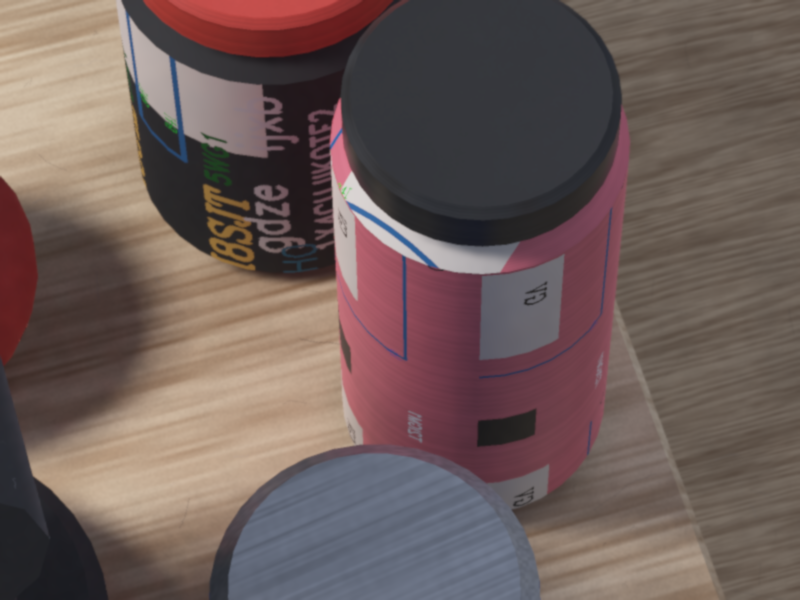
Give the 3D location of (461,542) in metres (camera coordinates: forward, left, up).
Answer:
(0.693, -0.012, -0.048)

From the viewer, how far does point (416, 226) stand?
713mm

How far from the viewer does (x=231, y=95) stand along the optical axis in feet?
2.569

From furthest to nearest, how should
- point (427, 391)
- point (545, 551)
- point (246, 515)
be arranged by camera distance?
point (545, 551), point (427, 391), point (246, 515)

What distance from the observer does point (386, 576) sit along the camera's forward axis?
690 mm

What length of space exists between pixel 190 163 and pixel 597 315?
0.113 m

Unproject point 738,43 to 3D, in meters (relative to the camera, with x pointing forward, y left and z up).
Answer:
(1.793, -0.174, 0.132)

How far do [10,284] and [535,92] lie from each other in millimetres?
155

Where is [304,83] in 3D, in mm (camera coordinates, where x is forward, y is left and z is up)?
(778, 21, 48)

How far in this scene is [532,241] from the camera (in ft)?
2.355

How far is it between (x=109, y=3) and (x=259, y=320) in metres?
0.101

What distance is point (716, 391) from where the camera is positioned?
1698mm

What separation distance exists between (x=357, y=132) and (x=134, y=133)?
0.179m

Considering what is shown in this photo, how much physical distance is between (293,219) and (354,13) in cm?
7.9

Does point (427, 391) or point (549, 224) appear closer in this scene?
point (549, 224)

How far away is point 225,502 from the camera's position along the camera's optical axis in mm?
832

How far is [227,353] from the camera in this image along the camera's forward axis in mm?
851

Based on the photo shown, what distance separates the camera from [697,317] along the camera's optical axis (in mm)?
1717

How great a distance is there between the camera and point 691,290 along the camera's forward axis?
1725 millimetres

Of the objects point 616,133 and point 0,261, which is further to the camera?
point 0,261

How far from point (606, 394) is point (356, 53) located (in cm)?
15.6

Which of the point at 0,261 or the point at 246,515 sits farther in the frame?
the point at 0,261

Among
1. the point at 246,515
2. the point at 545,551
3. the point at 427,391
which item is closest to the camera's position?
the point at 246,515
